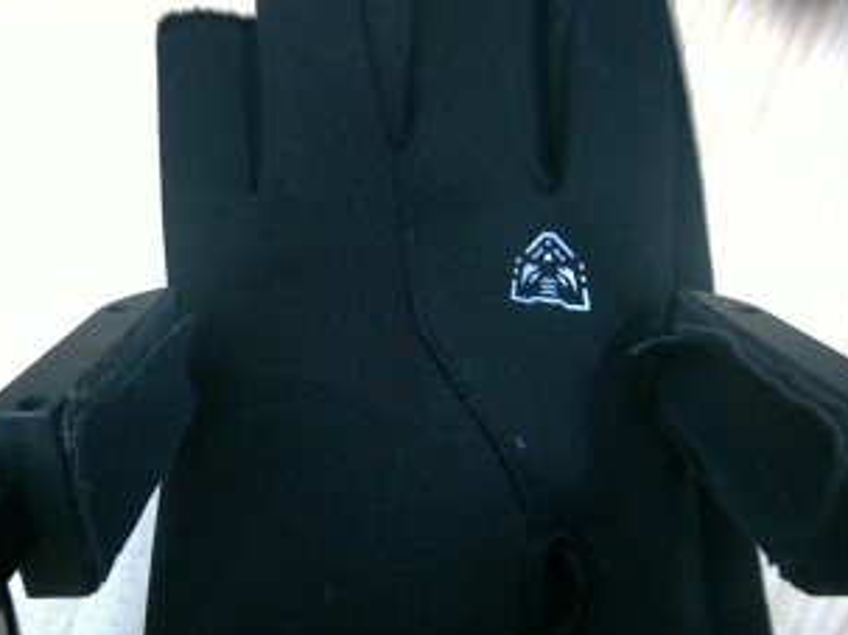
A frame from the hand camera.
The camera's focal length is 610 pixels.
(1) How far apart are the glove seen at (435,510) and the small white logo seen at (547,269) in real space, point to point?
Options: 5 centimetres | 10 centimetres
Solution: 5 centimetres
